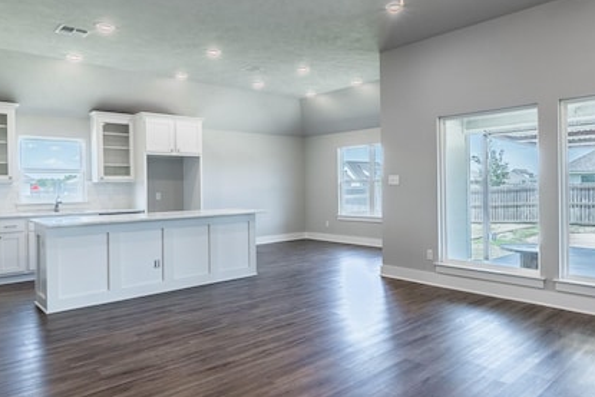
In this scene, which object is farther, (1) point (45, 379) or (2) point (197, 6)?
(2) point (197, 6)

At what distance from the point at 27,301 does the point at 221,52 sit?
12.4ft

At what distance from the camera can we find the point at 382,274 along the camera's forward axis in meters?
5.86

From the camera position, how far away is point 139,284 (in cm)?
519

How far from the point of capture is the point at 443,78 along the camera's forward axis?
198 inches

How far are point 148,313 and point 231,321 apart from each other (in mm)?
959

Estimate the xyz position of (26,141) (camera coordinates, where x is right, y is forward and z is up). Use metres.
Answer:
(-4.20, 7.15, 0.91)

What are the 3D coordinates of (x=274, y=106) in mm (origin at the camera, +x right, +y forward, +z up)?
(-443, 8877, 1904)

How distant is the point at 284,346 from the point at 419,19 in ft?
11.8

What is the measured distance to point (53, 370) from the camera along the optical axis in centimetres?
324

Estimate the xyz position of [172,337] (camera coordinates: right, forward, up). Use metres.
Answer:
(-1.04, 3.82, -1.18)

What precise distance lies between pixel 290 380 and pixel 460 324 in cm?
176

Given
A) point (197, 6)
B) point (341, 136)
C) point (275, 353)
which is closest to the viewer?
point (275, 353)

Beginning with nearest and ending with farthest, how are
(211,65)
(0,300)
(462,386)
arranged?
(462,386)
(0,300)
(211,65)

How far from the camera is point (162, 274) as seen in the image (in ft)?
17.6

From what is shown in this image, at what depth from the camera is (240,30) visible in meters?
4.97

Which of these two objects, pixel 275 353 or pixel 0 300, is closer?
pixel 275 353

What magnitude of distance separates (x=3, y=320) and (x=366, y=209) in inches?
250

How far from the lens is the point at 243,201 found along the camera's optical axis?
950 cm

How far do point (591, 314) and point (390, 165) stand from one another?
286cm

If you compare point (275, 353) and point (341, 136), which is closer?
point (275, 353)

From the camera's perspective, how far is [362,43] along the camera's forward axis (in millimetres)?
5364

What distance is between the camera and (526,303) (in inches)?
170
